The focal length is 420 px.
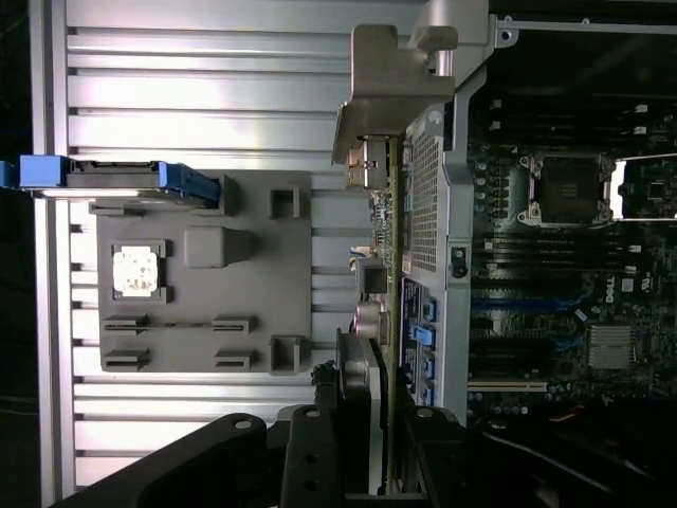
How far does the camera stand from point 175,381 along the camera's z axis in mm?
439

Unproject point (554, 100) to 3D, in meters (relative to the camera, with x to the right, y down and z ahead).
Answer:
(0.215, -0.157, 0.408)

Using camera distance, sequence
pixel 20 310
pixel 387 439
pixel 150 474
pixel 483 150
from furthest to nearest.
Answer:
pixel 20 310
pixel 483 150
pixel 387 439
pixel 150 474

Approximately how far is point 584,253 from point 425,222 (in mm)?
205

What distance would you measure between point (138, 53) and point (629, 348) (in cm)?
58.6

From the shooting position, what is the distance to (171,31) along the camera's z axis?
41.9 centimetres

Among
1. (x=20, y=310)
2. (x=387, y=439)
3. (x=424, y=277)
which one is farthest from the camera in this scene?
(x=20, y=310)

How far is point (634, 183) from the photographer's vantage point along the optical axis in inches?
16.39

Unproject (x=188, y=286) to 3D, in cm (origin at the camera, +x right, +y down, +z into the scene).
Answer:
(-15.2, 2.8, 42.7)

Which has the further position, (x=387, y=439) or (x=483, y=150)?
(x=483, y=150)

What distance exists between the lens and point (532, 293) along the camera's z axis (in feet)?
1.374

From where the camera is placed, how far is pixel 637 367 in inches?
16.79

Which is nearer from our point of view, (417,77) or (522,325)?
(417,77)

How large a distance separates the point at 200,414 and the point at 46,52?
0.407 metres

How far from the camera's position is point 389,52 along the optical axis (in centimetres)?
9.9

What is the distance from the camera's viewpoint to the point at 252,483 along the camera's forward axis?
0.319ft

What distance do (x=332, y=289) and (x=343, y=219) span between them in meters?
0.073

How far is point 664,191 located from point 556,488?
45.4cm

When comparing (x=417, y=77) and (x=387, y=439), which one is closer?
(x=417, y=77)

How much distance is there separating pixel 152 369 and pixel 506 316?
36.7cm

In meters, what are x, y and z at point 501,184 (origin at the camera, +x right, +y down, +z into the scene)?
(0.163, -0.074, 0.411)

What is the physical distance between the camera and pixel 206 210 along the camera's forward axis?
38.6 centimetres

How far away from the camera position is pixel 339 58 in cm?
42.1
